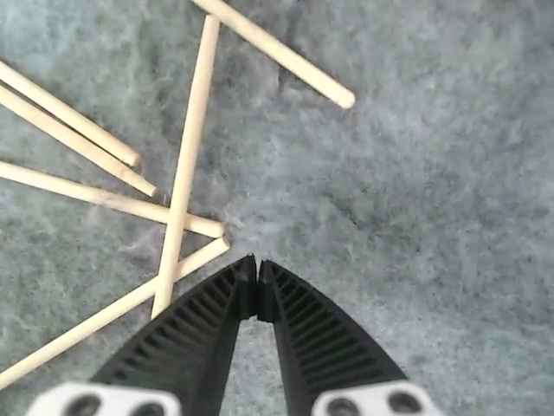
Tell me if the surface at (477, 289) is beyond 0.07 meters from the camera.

Yes

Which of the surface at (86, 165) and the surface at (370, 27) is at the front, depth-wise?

The surface at (370, 27)

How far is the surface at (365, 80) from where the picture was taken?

About 0.13 meters

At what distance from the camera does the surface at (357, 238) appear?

About 0.14 meters

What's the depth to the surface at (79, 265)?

About 0.16 meters

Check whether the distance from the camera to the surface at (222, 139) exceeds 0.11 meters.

Yes

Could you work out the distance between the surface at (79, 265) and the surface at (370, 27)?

About 0.14 meters

